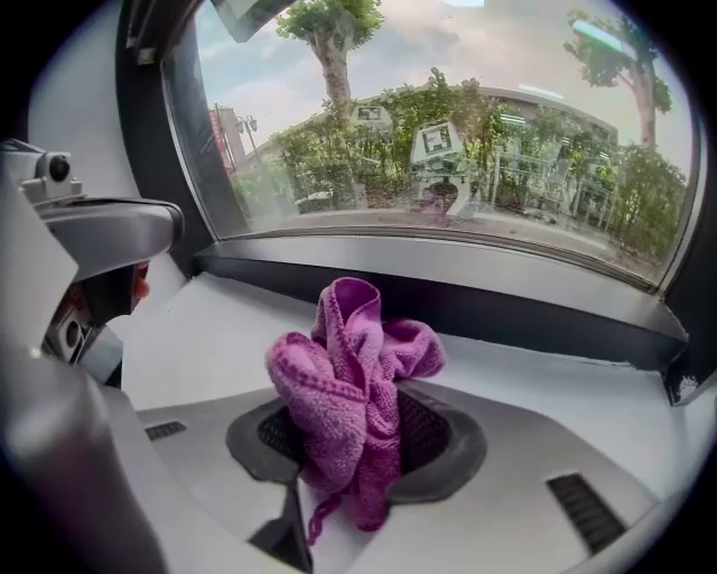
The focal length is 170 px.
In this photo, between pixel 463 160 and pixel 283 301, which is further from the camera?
pixel 283 301

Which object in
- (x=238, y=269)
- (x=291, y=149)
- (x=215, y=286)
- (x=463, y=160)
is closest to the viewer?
(x=463, y=160)

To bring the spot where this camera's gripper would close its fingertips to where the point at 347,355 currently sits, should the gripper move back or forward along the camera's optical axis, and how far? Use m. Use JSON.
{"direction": "back", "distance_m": 0.027}

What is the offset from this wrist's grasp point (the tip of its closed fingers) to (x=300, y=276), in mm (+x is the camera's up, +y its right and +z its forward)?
(68, -51, 60)

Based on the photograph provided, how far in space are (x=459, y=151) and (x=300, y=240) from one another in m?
0.20

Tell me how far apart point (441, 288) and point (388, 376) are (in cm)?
6.5

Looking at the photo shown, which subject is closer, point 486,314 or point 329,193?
point 486,314

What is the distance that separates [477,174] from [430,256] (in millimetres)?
93

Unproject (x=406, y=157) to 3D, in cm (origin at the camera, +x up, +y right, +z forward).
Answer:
(13.0, 4.7, 13.7)

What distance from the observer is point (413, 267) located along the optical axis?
0.12 metres

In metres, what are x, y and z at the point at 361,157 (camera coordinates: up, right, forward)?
(0.142, 0.003, 0.153)

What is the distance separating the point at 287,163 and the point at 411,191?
173 millimetres

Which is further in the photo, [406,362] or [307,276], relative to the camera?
[307,276]

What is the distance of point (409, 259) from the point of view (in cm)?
13.3

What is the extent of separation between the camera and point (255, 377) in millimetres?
131

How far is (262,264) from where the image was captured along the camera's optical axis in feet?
0.62

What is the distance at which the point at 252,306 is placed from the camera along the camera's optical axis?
0.21 metres

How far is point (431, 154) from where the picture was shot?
125mm

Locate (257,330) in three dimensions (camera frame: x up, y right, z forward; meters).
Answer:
(-0.045, -0.117, 0.176)

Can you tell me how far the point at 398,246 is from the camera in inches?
6.06

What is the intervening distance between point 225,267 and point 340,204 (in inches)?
9.12

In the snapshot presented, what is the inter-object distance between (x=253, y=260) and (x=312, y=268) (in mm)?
102

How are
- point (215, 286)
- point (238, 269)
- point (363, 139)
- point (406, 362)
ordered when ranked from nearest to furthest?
1. point (406, 362)
2. point (363, 139)
3. point (238, 269)
4. point (215, 286)

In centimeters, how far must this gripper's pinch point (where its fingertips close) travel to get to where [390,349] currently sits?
3.4

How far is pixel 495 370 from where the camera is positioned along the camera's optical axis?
0.323 ft

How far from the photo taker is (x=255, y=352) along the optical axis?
0.15 meters

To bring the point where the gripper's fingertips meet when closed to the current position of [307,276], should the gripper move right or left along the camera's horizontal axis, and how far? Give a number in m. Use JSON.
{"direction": "left", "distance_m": 0.043}
